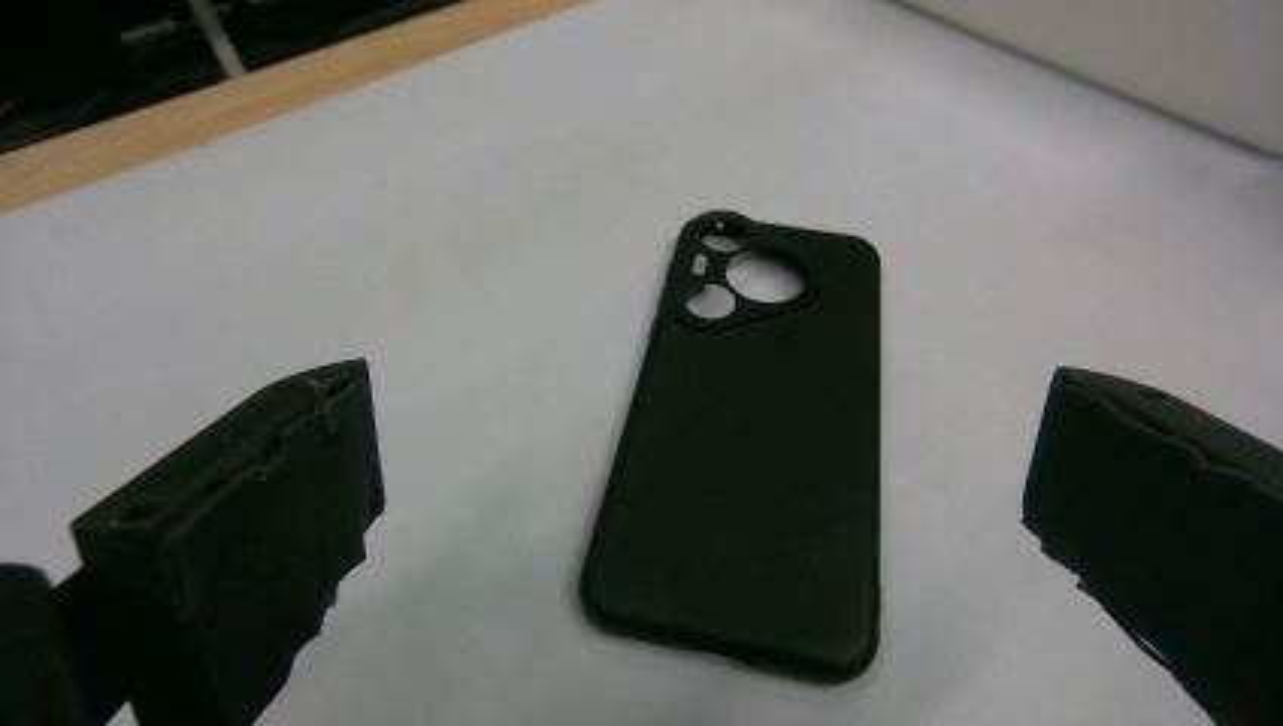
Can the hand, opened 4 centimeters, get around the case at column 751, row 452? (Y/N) N
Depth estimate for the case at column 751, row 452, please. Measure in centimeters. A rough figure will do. 19
